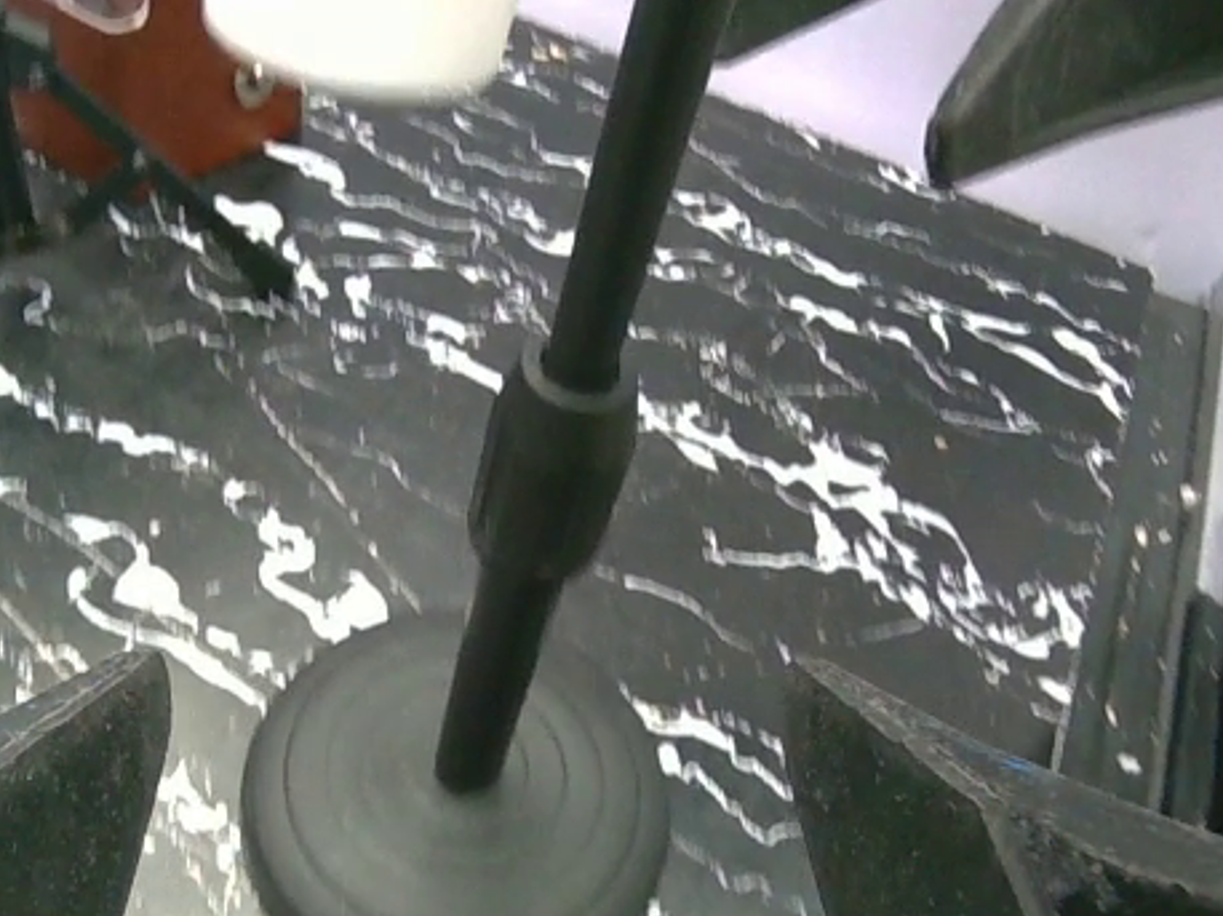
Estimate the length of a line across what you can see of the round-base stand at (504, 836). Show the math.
Physical size ≈ 10.8 cm
Edge pixels: (246, 762), (656, 881)
Size in the image = sqrt((656 - 246)^2 + (881 - 762)^2) = 427 px
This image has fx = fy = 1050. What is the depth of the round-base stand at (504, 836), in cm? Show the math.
Depth = focal length * physical size / size in the image = 1050 * 10.8 / 427 = 26.6 cm
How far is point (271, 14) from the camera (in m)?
0.078
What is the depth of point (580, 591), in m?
0.327
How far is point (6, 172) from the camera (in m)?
0.347
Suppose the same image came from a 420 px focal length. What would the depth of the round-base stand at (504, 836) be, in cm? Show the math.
Depth = focal length * physical size / size in the image = 420 * 10.8 / 427 = 10.6 cm
